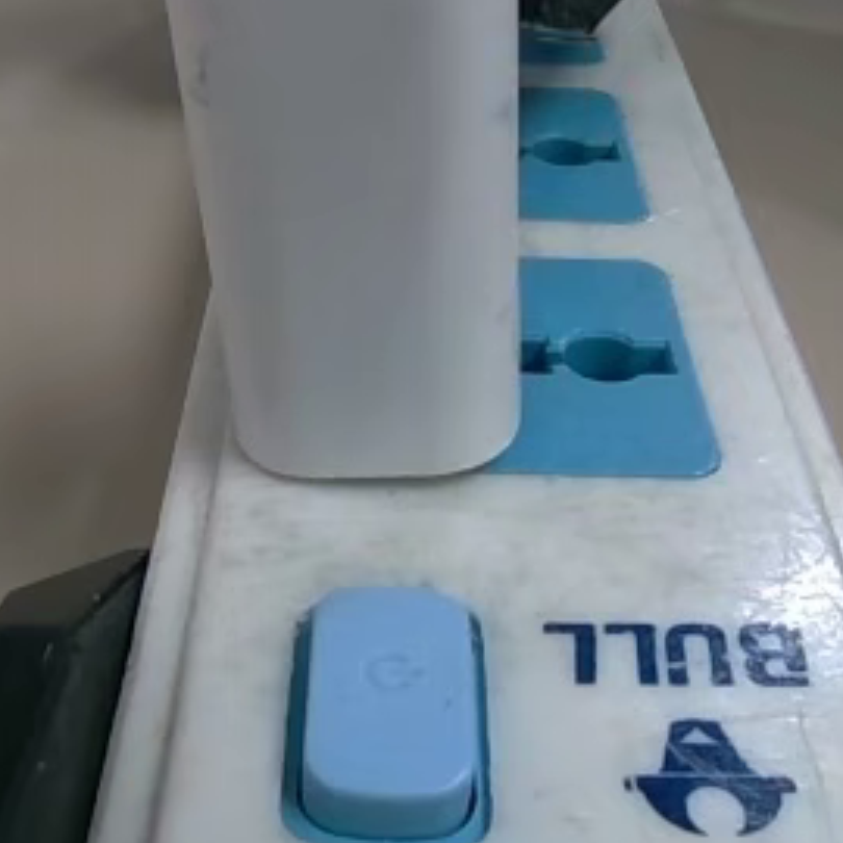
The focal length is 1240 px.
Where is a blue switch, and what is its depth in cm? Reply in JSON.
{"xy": [385, 719], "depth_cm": 7.4}
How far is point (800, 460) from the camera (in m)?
0.099
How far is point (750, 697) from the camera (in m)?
0.080
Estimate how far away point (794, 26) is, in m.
0.251
